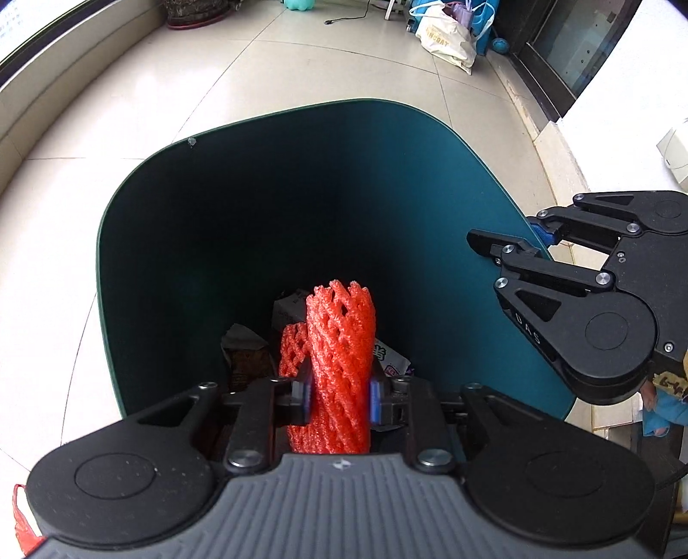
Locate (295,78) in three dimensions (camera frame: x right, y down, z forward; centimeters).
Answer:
(-10.5, -48.6, 62.4)

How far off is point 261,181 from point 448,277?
155mm

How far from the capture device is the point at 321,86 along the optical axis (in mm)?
621

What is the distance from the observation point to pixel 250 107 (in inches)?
21.92

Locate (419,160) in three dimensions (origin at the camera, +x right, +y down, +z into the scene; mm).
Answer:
(55, -90, 210)

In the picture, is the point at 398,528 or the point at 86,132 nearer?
the point at 398,528

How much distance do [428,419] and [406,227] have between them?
204 millimetres

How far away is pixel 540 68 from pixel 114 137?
1283mm

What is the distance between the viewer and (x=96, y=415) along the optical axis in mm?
302

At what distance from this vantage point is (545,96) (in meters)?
0.748

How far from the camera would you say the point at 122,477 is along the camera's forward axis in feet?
0.148

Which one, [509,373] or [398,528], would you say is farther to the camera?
[509,373]

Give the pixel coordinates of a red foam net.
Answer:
(342, 344)

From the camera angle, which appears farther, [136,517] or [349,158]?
[349,158]

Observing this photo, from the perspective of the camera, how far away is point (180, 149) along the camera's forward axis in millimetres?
156

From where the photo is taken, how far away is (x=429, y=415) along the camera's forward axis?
0.254ft

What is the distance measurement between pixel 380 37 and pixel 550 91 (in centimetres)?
58.4

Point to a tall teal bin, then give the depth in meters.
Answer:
[430, 194], 0.221 meters

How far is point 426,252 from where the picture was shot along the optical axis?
0.832 ft
